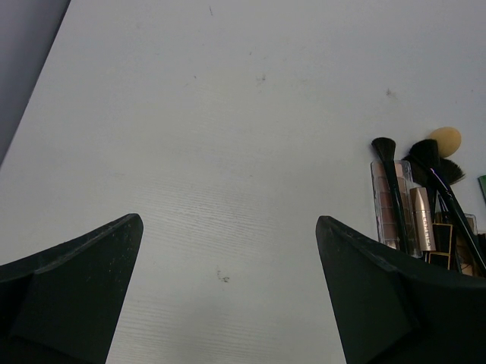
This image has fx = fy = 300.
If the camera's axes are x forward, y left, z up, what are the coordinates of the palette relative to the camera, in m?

0.374, -0.187, -0.023

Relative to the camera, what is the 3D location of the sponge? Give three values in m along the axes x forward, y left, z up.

0.387, -0.272, 0.064

